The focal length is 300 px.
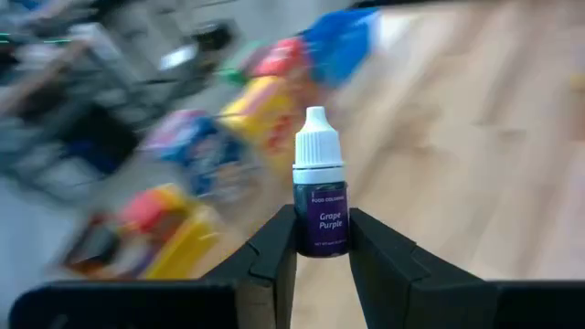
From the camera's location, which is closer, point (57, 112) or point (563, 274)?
point (563, 274)

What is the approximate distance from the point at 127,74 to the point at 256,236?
315.3cm

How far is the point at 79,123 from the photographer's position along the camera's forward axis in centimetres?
223.2

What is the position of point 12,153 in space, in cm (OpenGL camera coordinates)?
(-205.6, 10.4, -213.0)

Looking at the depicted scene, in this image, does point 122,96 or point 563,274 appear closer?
point 563,274

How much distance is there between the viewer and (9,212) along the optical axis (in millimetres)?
2797

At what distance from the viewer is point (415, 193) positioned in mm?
318

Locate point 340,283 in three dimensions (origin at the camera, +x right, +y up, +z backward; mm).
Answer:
(45, -115, -292)

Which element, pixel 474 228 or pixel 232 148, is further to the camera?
pixel 232 148

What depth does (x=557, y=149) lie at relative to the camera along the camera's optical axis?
28.4cm

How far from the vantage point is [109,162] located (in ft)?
8.043

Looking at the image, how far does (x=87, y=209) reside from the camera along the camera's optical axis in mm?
2351

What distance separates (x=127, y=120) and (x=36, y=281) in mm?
1342

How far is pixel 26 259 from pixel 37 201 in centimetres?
74.3

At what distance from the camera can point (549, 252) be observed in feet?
0.774

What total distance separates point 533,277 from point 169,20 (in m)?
3.975

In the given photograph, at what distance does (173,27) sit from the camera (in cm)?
343.5

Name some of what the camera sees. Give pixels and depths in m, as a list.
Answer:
- small purple bottle (320, 206): 0.092 m
- white cap (317, 137): 0.096 m
